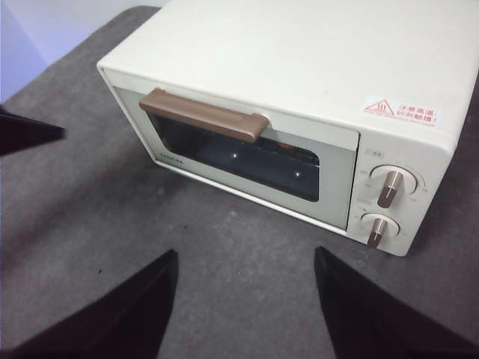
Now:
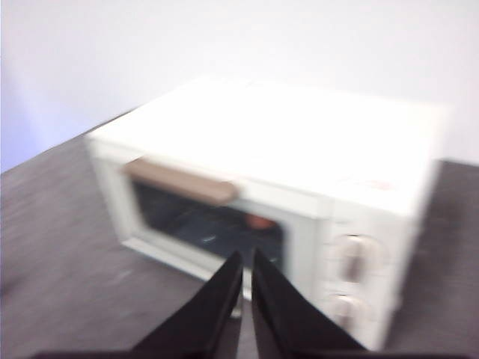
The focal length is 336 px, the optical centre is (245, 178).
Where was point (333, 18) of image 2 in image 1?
out of view
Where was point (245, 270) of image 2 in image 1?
[277, 191]
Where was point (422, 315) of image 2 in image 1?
[446, 218]
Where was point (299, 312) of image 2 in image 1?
on the gripper
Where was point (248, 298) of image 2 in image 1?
[279, 210]
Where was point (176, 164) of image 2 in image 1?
[197, 94]
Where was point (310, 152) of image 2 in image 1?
[344, 74]
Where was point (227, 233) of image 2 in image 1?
[252, 148]
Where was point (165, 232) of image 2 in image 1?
[192, 154]
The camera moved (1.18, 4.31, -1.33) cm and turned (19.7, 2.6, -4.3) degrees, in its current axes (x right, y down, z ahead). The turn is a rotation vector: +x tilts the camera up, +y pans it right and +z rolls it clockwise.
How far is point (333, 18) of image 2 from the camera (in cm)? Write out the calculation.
Same point in image 1: out of view, so can't triangulate
Estimated depth ≈ 59.3 cm
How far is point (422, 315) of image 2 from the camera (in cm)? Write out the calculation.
Same point in image 1: (446, 218)
Lens distortion: small
With the camera's turn undone = (446, 218) rotated by (-19.7, -2.6, 4.3) degrees = (439, 359)
Disparity in y = 359 - 315 = 44 px
Pixels from centre = 359 - 178 = 181 px
Depth = (focal length · move down - pixels from centre · move ahead) / disparity = (336 · 4.31 - 181 · (-1.33)) / 44 = (1448.16 - (-240.73)) / 44 = 1688.89 / 44 = 38.4 cm
